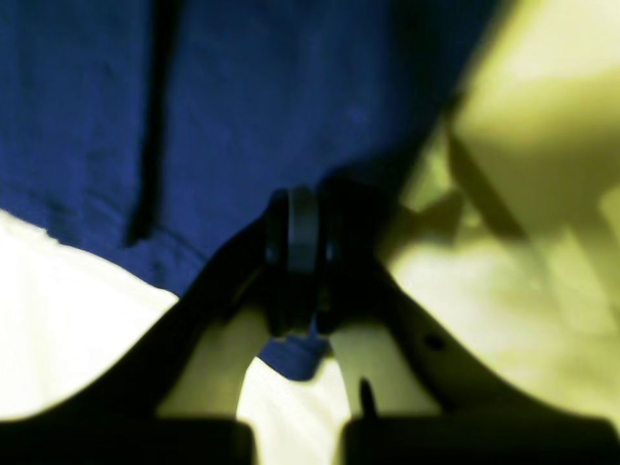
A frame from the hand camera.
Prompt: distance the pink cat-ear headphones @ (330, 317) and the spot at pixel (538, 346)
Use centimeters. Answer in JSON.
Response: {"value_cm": null}

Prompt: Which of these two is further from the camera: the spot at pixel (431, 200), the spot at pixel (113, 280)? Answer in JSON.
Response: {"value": "spot at pixel (113, 280)"}

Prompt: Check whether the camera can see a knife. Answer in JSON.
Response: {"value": false}

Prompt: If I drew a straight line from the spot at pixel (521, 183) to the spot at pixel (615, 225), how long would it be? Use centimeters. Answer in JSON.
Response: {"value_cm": 2.7}

